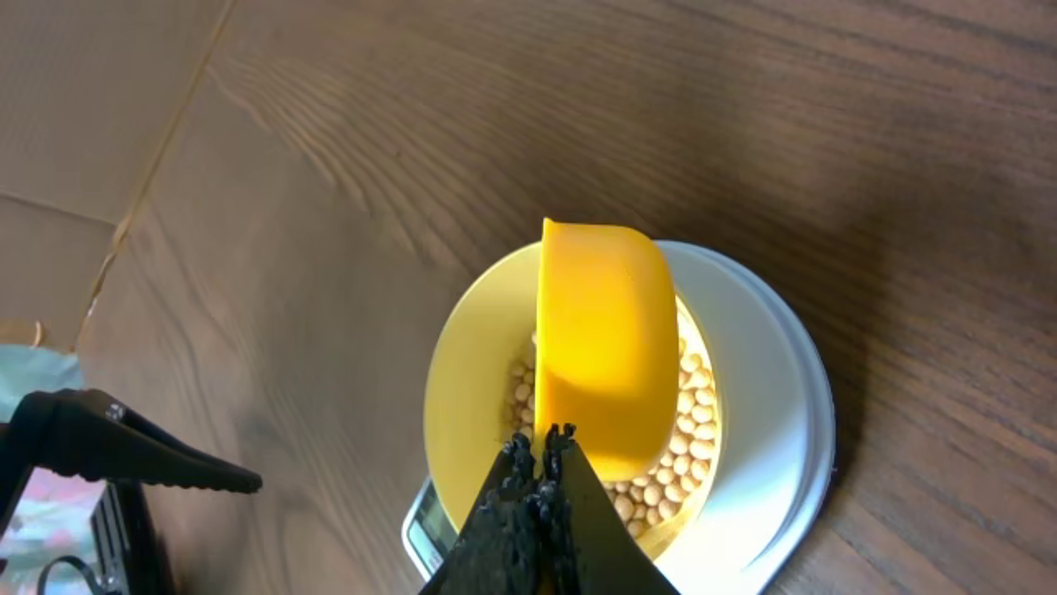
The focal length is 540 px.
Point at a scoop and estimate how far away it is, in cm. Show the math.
Position in the image: (606, 333)
Edge pixels: (537, 349), (676, 353)
Apparent size = √((676 - 537)² + (353 - 349)²) = 139 px
True size ≈ 3.1 cm
Distance = focal length · true size / apparent size = 540 · 3.1 / 139 = 12.0 cm
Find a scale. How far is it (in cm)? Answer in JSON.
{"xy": [729, 552], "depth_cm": 18.4}
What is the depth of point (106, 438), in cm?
18.5
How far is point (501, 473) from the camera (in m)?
0.08
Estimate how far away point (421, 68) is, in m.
0.42
